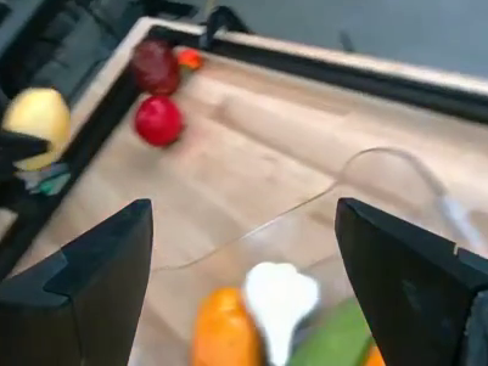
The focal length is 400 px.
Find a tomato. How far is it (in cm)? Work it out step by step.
Position in the image: (158, 120)
Opposite edges: (141, 103), (177, 139)
Span in the image = √((177 − 141)² + (139 − 103)²) = 51 px
Physical span ≈ 7.0 cm
Depth = focal length × physical span ÷ span in the image = 400 × 7.0 ÷ 51 = 54.9 cm
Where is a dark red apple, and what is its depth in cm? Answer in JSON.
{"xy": [155, 66], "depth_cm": 59.7}
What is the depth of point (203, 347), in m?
0.32
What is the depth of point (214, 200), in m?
0.47
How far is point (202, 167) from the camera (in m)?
0.51
